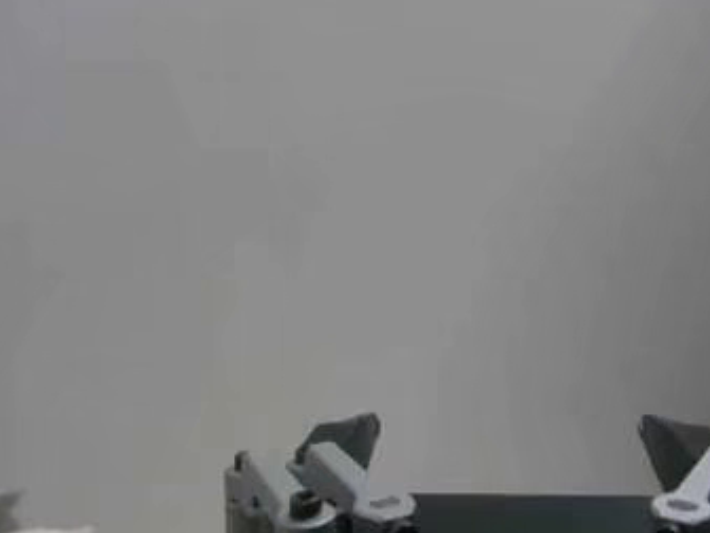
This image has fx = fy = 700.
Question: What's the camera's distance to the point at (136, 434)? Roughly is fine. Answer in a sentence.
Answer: Relative to the camera, the point at (136, 434) sits at a depth of 73 centimetres.

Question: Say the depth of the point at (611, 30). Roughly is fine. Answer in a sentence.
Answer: Relative to the camera, the point at (611, 30) sits at a depth of 83 centimetres.

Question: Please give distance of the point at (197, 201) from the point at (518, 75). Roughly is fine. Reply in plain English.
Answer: Straight-line distance, the point at (197, 201) to the point at (518, 75): 39 centimetres.

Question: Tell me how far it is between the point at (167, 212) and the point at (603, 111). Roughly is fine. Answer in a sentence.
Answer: The point at (167, 212) and the point at (603, 111) sit about 51 centimetres from each other.

